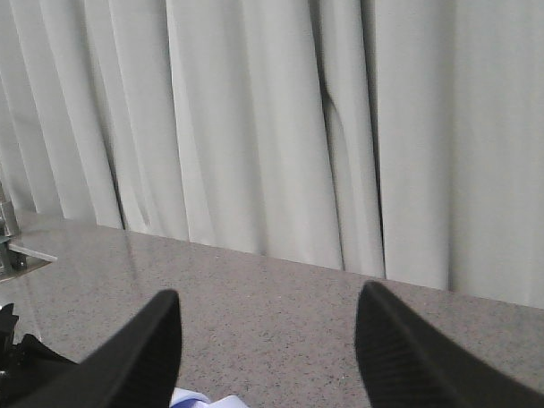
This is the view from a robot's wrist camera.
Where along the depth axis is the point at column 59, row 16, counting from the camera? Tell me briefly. About 948 mm.
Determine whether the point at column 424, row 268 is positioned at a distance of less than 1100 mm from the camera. Yes
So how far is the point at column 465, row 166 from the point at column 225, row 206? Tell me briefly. Approximately 438 mm.
